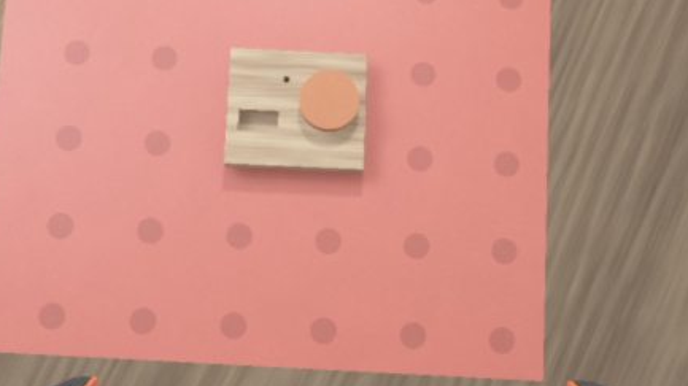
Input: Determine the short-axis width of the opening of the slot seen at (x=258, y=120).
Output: 14 mm.
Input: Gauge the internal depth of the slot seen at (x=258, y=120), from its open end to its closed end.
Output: 7 mm.
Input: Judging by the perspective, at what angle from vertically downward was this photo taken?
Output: 9°.
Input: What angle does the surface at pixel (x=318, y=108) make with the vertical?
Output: 90°.
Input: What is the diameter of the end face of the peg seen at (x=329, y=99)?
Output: 38 mm.
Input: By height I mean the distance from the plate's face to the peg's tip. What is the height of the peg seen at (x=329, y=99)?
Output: 9 mm.
